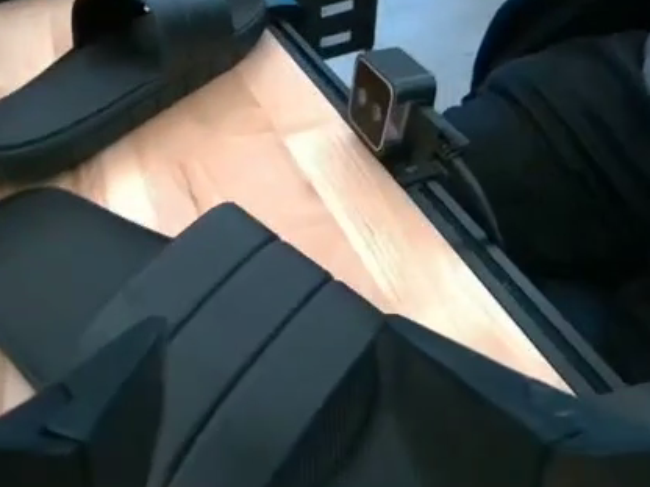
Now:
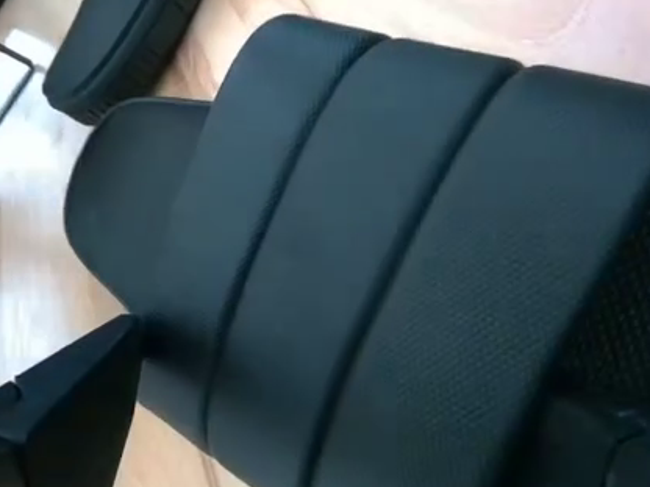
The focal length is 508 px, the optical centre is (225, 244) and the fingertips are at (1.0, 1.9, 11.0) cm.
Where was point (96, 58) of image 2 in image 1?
[24, 136]
